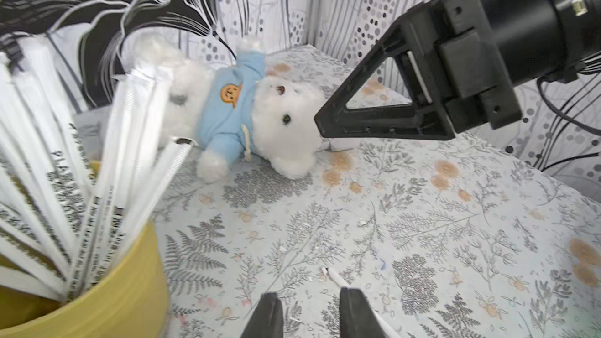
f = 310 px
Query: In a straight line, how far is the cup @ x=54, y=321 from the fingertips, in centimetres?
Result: 14.9 cm in a straight line.
